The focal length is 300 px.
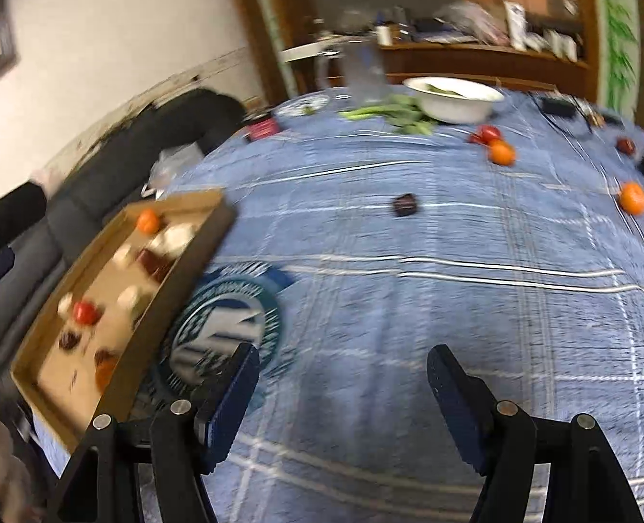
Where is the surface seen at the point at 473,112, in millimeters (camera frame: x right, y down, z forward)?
(213, -218, 344)

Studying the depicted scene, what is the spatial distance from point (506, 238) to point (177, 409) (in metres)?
0.24

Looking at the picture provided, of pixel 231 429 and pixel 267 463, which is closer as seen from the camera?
pixel 231 429

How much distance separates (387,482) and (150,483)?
6.23 inches

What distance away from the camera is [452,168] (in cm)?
29.2

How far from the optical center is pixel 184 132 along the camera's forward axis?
3.650 ft

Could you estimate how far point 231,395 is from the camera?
81mm

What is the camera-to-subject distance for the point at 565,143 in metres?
0.29

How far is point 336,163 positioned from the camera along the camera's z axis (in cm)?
35.9

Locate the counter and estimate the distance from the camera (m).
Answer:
[443,304], 0.185 m

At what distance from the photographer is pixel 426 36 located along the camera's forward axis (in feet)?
2.58

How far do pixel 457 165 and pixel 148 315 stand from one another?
1.121 ft

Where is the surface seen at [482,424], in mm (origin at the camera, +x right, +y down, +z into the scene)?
(42, 43, 60)

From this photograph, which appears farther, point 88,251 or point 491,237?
point 88,251

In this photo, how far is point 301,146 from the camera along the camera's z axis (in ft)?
1.40

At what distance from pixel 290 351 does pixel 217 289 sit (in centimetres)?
10.3

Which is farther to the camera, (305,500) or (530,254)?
(530,254)

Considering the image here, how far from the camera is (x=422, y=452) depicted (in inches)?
4.84
